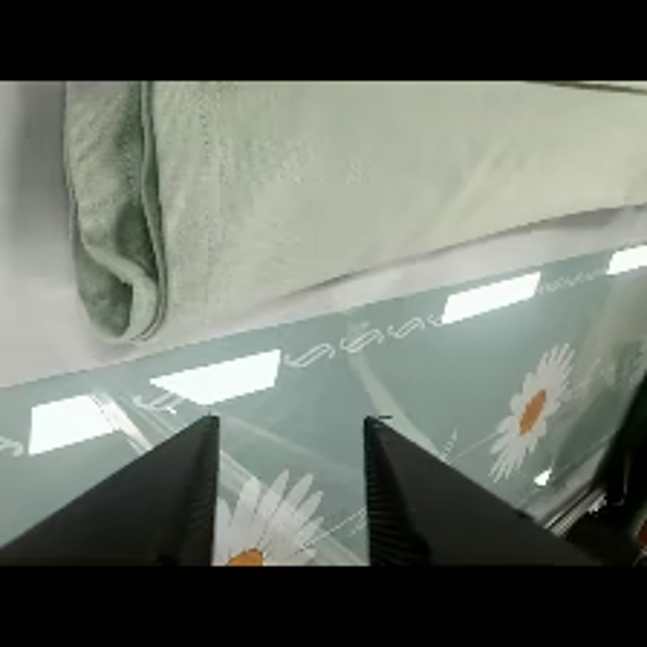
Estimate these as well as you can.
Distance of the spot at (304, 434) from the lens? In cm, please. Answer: 30.7 cm
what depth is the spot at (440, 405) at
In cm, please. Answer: 40.0 cm
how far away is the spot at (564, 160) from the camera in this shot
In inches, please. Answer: 15.1 in
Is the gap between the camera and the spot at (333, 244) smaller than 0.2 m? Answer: No
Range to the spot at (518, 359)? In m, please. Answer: 0.462 m
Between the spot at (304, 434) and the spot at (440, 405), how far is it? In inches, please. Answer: 4.8 in
